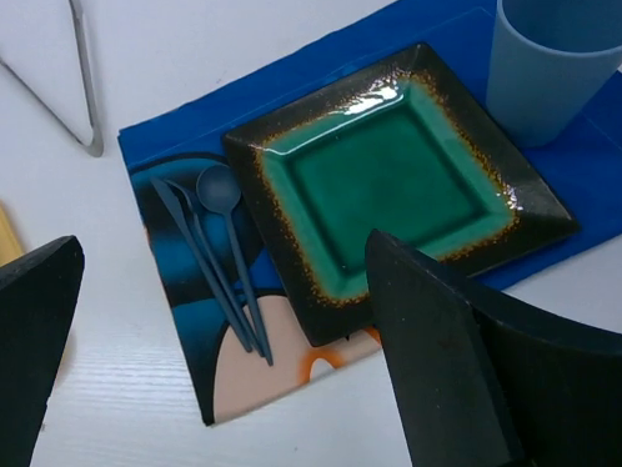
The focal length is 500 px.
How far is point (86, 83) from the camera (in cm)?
55.1
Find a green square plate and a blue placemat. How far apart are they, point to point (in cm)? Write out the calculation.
Green square plate: at (391, 150), depth ≈ 40.6 cm
Blue placemat: at (588, 165), depth ≈ 37.3 cm
Gap across the image ≈ 14.3 cm
Depth gap = 40.6 − 37.3 = 3.3 cm
Total distance = √(gap across the image² + depth gap²) = √(14.3² + 3.3²) = 14.7 cm
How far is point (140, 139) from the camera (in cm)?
48.7
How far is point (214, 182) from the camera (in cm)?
44.0
